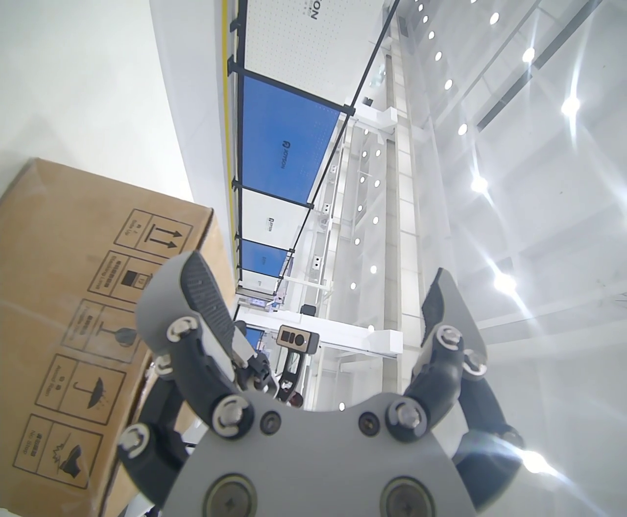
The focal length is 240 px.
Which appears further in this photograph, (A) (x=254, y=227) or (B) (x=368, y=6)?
(A) (x=254, y=227)

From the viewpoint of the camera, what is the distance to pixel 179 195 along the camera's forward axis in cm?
45.3

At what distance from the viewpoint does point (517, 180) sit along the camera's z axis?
3748 millimetres

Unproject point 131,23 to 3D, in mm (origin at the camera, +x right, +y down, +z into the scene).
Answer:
(-207, -259, 228)

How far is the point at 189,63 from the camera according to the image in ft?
4.590

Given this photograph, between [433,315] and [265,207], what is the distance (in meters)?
3.518

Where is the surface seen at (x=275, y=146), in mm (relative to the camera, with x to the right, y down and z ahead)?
(-477, -1237, 2556)

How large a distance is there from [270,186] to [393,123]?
196.62 inches

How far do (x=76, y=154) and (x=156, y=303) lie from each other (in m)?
0.260

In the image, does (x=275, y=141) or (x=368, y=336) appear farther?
(x=368, y=336)

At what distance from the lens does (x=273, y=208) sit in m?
3.431

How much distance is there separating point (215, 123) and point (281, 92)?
2.149 feet

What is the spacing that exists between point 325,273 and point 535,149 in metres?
5.227

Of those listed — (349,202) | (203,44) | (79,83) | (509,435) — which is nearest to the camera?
(509,435)

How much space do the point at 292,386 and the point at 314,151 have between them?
259.5 centimetres

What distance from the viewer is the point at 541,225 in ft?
11.003

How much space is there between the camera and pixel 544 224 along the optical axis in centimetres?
329.6

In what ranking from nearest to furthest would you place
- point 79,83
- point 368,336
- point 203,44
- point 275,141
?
point 79,83 → point 203,44 → point 275,141 → point 368,336

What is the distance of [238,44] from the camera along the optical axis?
1797mm

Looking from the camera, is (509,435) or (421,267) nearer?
(509,435)

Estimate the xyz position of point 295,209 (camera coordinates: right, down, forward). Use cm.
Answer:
(-34.0, -71.8, 340.3)

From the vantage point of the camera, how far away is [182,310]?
0.082 meters

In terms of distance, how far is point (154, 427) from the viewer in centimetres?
6.7
